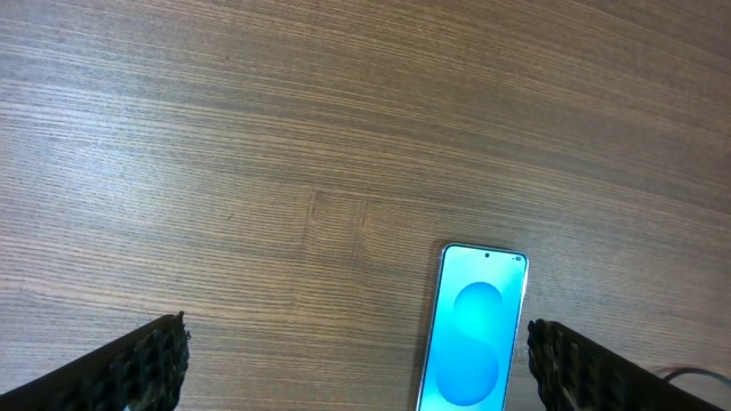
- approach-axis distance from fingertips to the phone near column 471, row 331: 14 cm
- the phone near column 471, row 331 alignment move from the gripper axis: 8 cm right and 13 cm down
